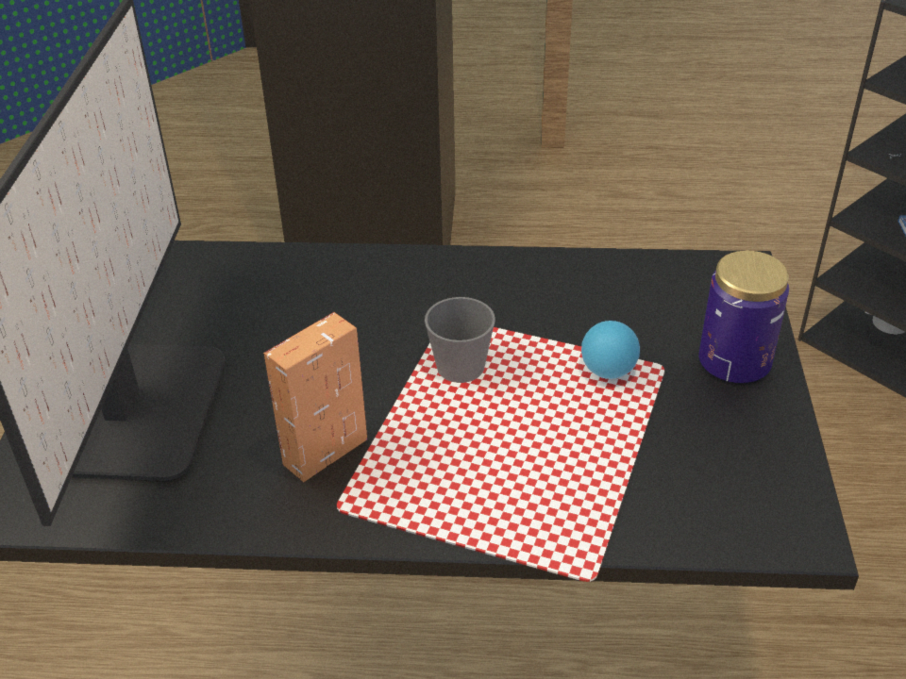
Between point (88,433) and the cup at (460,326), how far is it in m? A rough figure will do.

Around 0.5 metres

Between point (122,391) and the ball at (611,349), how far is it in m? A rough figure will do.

Around 0.6 metres

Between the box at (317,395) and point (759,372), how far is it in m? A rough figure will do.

Around 0.5 metres

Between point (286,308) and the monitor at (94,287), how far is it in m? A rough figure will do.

Around 0.3 metres

